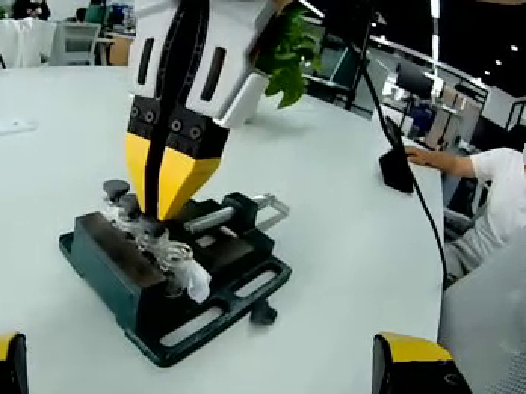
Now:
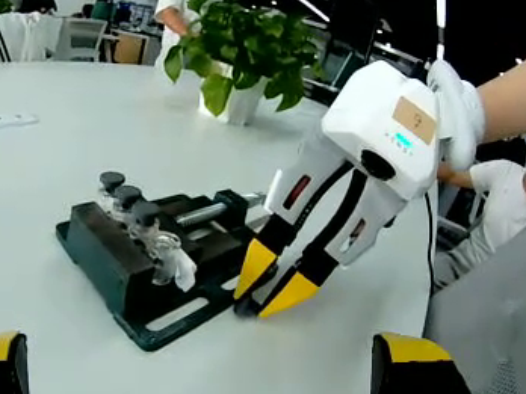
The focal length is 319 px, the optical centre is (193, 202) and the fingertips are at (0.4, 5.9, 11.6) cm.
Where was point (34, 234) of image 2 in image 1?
[35, 245]
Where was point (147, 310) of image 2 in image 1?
[160, 324]
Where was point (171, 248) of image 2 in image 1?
[183, 259]
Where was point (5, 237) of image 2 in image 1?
[6, 250]
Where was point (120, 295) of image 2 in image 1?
[131, 310]
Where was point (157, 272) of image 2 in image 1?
[170, 285]
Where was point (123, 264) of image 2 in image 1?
[133, 279]
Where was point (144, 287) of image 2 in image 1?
[156, 301]
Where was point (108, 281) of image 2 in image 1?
[117, 296]
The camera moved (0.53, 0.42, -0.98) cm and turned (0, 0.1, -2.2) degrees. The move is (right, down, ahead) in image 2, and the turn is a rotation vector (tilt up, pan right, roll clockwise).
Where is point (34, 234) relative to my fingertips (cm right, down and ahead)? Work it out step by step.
Same point in image 1: (35, 245)
Lens distortion: too large to triangulate
Depth ≈ 24.0 cm
Right of the camera ≈ -13.2 cm
Down from the camera ≈ 2.7 cm
From the fingertips = (right, down, depth) - fingertips = (-13.2, 2.7, 24.0) - (0.4, 5.9, 11.6) = (-13.6, -3.2, 12.4) cm
Between the fingers? no
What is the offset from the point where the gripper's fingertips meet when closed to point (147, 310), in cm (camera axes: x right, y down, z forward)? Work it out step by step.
Same point in image 1: (160, 324)
Lens distortion: too large to triangulate
Depth ≈ 20.0 cm
Right of the camera ≈ -3.1 cm
Down from the camera ≈ 7.1 cm
From the fingertips = (right, down, depth) - fingertips = (-3.1, 7.1, 20.0) - (0.4, 5.9, 11.6) = (-3.5, 1.2, 8.4) cm
Between the fingers? no
